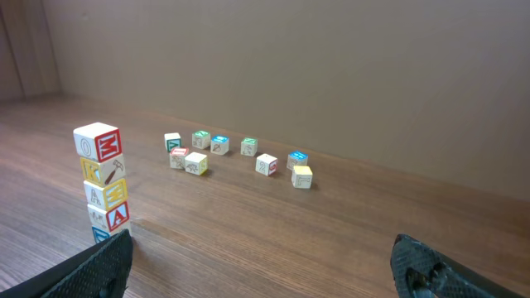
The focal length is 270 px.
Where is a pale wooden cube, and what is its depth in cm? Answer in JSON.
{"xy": [195, 160], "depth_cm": 48.9}
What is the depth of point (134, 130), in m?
0.66
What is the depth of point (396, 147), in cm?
57.8
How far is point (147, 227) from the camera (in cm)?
36.5
